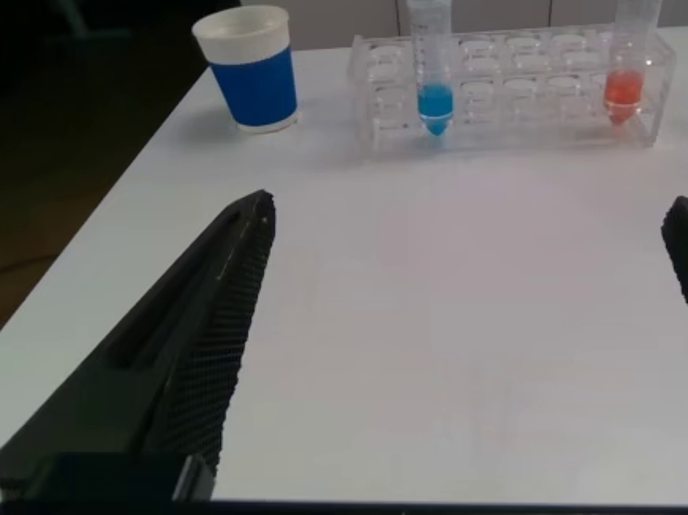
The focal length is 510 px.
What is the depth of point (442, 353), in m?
0.274
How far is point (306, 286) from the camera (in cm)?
31.7
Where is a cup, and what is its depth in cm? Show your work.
Location: (242, 54)
Edge pixels: (238, 8), (251, 131)
Size in pixels = sqrt((251 - 238)**2 + (131 - 8)**2) = 124 px
True size ~ 10.6 cm
Depth = focal length * true size / size in pixels = 510 * 10.6 / 124 = 43.6 cm
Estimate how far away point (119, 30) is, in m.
3.006
